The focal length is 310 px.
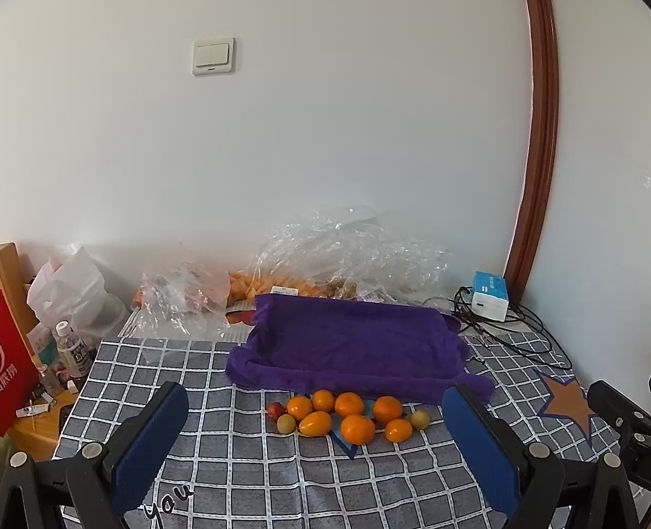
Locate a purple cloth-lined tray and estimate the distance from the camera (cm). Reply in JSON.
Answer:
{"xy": [356, 345], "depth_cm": 50.8}

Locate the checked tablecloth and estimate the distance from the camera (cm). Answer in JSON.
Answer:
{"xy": [301, 499], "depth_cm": 25.0}

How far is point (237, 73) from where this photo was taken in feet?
1.724

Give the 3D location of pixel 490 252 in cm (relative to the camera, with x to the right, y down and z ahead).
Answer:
(45.3, -4.2, 75.4)

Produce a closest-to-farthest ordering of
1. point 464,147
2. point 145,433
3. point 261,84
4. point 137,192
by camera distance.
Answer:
point 145,433, point 261,84, point 137,192, point 464,147

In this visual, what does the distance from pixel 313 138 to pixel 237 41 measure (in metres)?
0.280

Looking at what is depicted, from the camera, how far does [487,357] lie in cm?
49.4

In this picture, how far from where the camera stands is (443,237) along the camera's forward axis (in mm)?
722

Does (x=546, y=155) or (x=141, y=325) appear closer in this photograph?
(x=141, y=325)

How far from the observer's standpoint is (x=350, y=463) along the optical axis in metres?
0.301

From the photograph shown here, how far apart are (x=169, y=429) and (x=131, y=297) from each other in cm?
74.2

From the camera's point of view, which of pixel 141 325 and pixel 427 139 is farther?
pixel 427 139

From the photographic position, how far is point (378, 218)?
681 mm

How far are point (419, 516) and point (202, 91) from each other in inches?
30.76

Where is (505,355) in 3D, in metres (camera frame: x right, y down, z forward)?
(0.355, 0.167, 0.505)

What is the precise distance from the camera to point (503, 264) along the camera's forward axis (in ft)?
2.544

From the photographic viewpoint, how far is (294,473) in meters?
0.283

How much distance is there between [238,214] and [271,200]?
7.8 cm

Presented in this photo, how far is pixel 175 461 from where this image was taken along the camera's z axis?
0.891 feet

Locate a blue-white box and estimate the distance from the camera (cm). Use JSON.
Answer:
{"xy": [490, 295], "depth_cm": 61.3}
